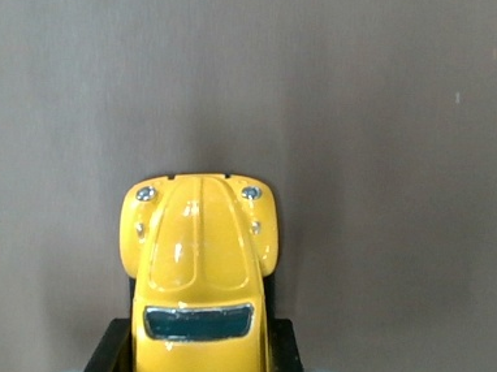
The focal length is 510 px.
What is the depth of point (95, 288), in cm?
16.5
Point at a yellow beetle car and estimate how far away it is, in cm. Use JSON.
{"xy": [197, 230], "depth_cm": 14.1}
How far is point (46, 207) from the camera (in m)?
0.163
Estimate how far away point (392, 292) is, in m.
0.167
